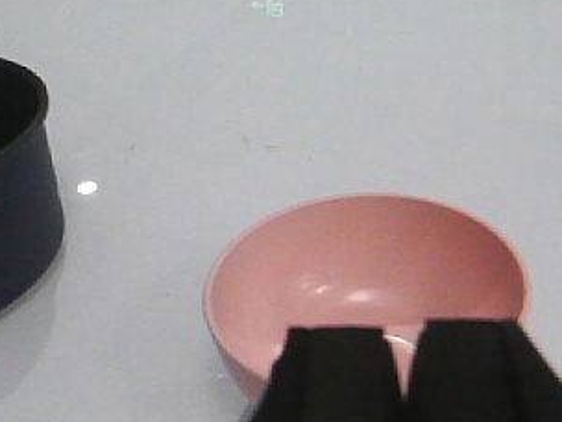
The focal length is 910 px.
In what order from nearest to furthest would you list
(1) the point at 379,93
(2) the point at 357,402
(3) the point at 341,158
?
(2) the point at 357,402, (3) the point at 341,158, (1) the point at 379,93

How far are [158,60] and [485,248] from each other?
40.1cm

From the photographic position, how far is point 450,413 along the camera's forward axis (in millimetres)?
95

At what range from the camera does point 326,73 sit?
0.693 m

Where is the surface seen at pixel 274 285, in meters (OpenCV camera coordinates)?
(-0.003, 0.034, 0.418)

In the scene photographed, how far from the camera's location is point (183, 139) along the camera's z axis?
61.5 centimetres

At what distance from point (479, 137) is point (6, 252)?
0.989 ft

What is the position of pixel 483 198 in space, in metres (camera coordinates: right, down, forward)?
(0.120, -0.007, 0.532)

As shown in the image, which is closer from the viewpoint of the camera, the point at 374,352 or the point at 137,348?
the point at 374,352

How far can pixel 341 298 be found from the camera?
0.432 meters

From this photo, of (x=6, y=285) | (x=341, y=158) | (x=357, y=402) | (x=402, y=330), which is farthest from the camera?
(x=341, y=158)

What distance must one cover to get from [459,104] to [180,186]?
0.209 metres

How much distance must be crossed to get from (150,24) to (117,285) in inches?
14.36

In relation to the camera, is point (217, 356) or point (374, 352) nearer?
point (374, 352)

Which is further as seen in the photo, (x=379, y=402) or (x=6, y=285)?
(x=6, y=285)

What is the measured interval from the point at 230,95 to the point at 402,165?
16.0 cm

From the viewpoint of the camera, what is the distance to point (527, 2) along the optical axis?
2.587 feet

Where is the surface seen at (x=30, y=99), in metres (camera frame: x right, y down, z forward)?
(-0.134, -0.061, 0.508)

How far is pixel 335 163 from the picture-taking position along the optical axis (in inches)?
22.76

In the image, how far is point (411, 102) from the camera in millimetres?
642

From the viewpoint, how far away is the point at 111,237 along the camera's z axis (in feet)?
1.720

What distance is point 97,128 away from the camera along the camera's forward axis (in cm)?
63.5
